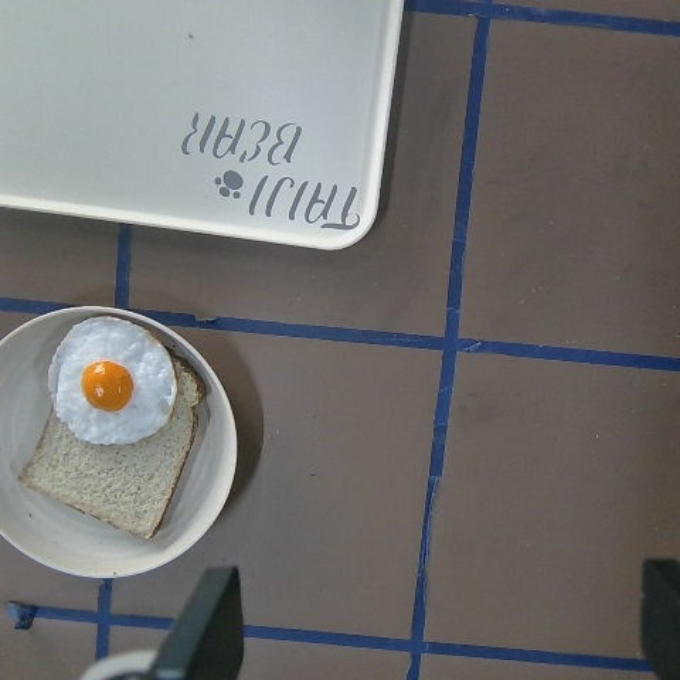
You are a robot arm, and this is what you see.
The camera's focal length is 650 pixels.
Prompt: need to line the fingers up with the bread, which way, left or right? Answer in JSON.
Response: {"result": "left"}

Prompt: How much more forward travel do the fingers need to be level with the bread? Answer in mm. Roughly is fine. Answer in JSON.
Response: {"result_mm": 314}

